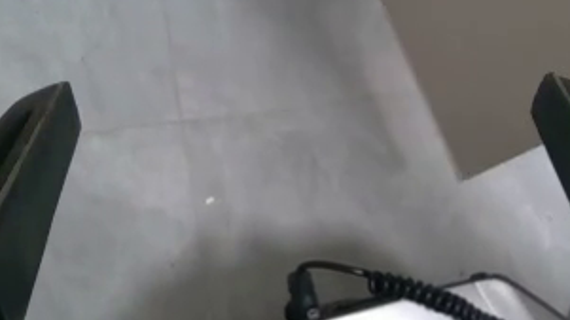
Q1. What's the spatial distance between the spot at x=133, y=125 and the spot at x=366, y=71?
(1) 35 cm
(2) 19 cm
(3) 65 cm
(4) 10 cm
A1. 1

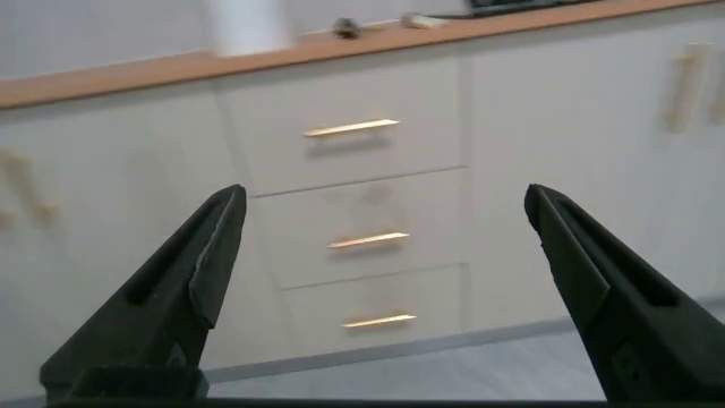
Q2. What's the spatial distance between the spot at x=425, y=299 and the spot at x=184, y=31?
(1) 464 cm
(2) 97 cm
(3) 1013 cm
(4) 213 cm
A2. 2

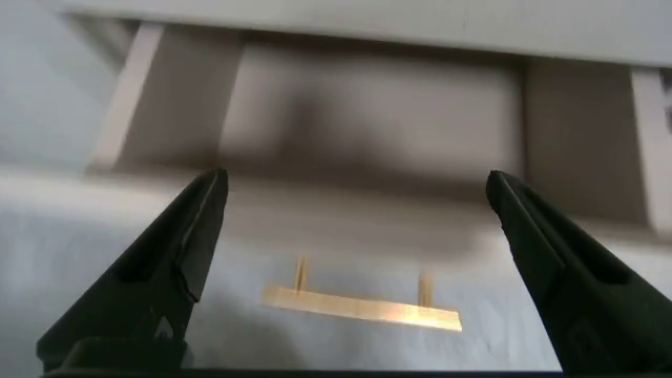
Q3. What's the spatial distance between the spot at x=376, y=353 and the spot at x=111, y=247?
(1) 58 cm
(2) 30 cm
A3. 1

